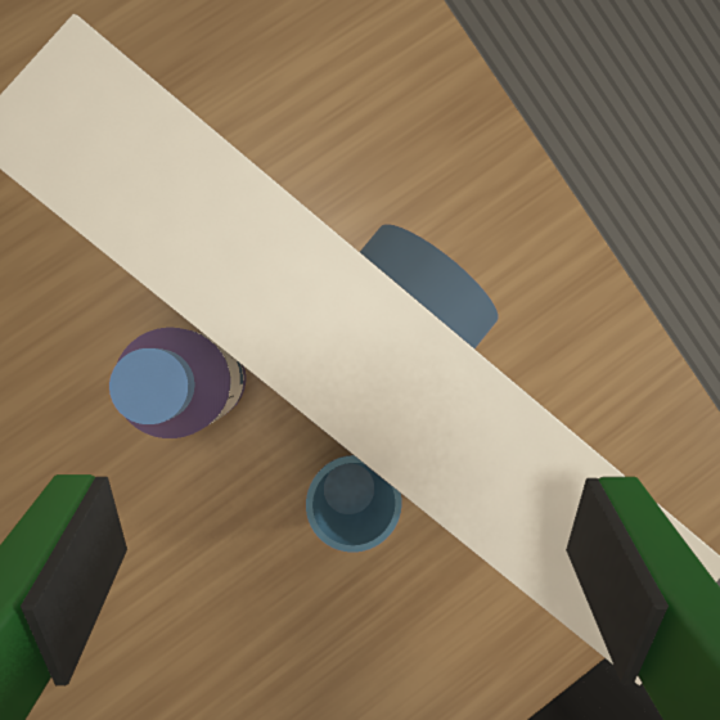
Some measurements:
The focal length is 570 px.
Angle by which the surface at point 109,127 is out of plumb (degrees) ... 90 deg
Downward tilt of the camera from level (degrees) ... 85 deg
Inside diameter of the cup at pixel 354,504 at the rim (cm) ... 4.4 centimetres
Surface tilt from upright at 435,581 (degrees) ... 90 deg
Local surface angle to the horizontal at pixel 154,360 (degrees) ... 0 deg
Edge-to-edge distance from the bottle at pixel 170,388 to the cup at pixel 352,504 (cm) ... 5.8 centimetres
